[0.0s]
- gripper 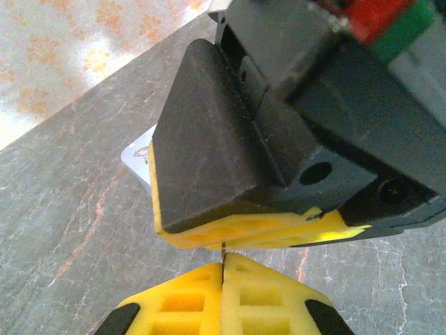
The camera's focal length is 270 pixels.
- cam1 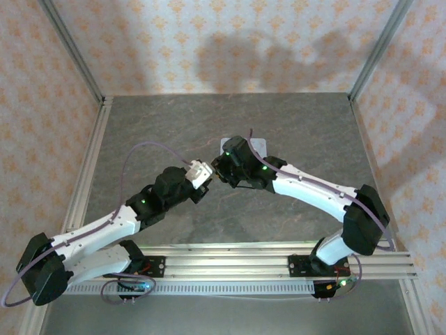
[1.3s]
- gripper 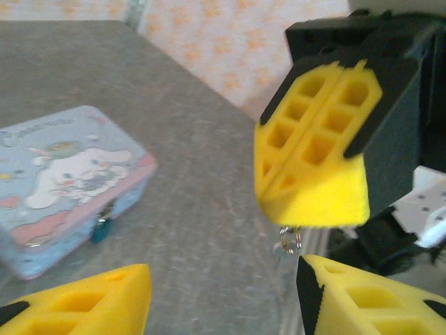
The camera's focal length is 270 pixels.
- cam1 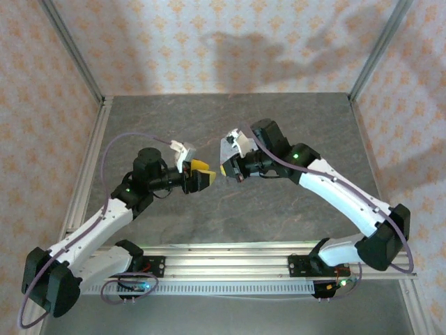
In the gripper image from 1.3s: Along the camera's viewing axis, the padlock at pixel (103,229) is 311 millimeters out.
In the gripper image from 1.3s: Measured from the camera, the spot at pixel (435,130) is 116 millimeters away.
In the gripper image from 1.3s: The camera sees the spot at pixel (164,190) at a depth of 425 millimeters.
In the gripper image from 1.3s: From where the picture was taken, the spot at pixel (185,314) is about 315 millimeters away.
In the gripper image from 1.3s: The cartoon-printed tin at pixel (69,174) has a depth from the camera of 279 millimeters.
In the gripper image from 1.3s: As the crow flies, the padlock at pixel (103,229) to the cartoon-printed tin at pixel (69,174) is 74 millimeters.
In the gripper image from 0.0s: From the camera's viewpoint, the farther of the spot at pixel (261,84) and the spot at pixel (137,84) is the spot at pixel (137,84).
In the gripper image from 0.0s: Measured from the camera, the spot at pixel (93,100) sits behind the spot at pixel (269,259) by 257 millimeters.
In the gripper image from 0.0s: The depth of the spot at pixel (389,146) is 43 millimeters.
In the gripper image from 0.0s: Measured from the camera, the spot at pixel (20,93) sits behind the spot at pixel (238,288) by 413 millimeters.
